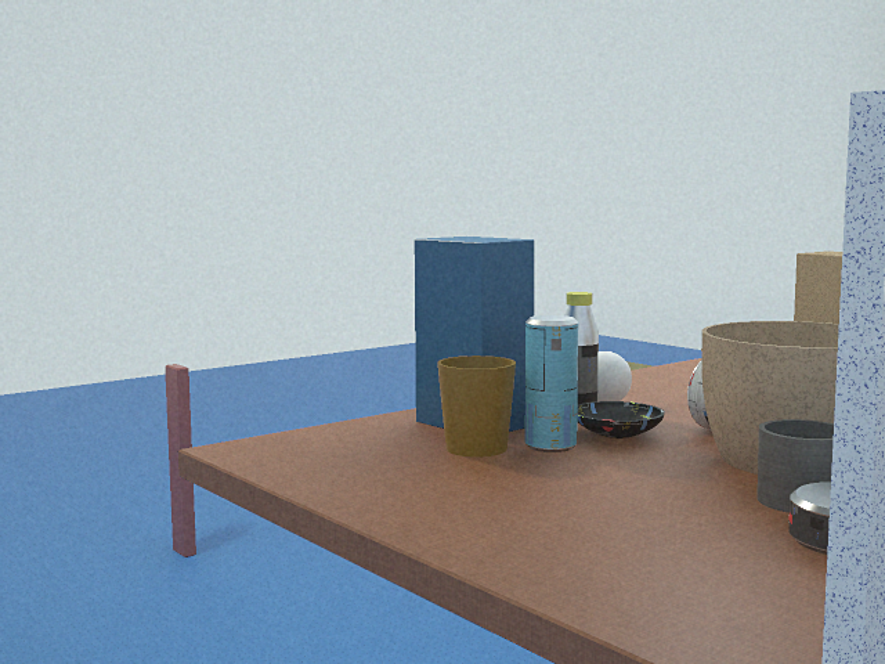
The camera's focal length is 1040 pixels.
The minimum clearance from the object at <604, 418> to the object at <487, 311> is 4.5 cm.
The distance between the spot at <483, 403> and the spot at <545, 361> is 7.5 cm.
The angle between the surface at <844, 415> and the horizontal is 90°.
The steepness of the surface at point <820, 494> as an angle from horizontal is 0°.
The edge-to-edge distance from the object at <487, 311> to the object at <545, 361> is 4.7 cm.
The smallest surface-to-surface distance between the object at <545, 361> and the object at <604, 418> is 1.7 cm.
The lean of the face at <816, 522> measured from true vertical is 0°.
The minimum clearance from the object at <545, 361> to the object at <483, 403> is 1.1 cm.
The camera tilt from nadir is 82°.
